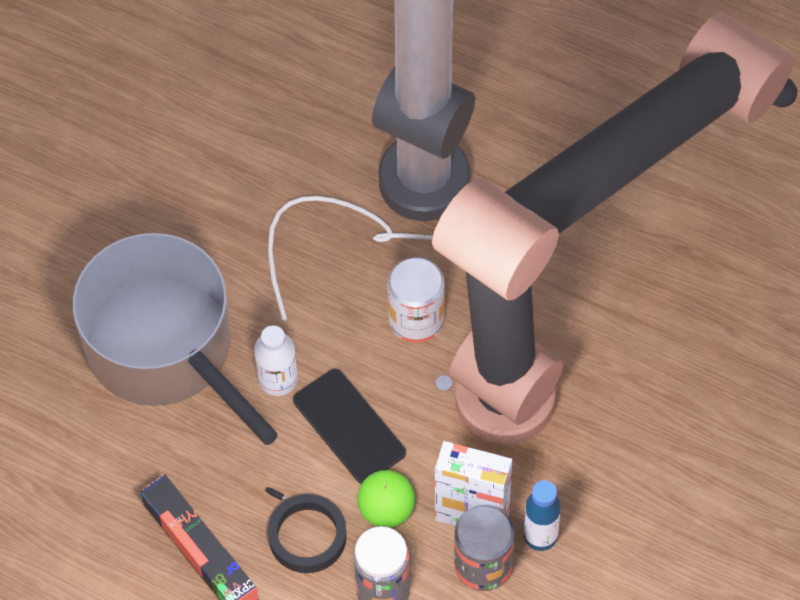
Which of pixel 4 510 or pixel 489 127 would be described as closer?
pixel 4 510

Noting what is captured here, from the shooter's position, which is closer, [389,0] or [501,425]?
[501,425]

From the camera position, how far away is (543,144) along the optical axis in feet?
12.06

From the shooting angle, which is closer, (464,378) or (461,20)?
(464,378)

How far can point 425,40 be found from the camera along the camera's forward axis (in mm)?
3277

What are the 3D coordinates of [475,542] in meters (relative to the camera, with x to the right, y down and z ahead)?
(0.093, 0.300, 3.276)

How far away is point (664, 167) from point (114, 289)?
0.77 m

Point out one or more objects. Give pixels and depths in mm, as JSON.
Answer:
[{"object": "pot", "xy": [158, 324], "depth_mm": 3545}, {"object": "jar", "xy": [381, 565], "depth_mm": 3236}]

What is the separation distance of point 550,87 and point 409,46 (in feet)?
1.53

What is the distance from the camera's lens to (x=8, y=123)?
3703 mm

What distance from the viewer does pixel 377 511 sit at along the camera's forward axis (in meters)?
3.35

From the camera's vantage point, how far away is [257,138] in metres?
3.69

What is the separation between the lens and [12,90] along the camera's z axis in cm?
372.9

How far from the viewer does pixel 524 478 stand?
3436mm

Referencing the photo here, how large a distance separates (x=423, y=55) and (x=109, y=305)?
22.94 inches

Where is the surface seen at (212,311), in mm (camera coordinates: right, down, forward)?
(-252, 15, 3554)

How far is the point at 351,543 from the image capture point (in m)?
3.40

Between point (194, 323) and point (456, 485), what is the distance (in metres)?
0.47
